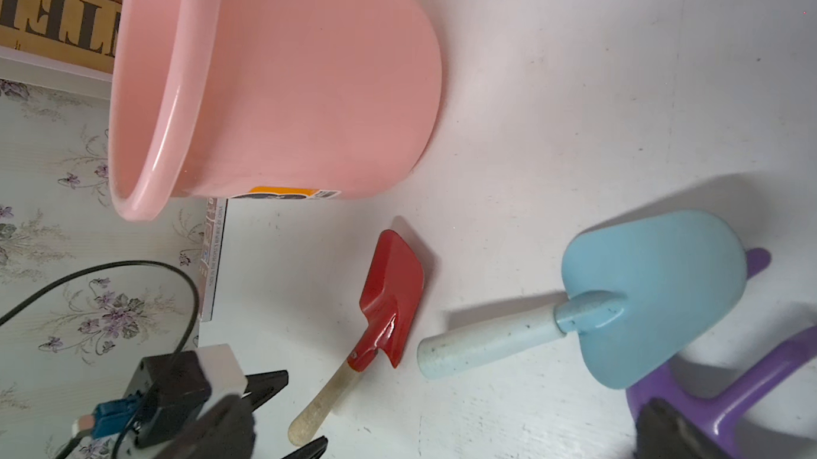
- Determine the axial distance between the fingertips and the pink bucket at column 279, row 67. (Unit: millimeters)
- 148 mm.
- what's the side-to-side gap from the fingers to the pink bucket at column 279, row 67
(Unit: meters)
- Left 0.082 m.
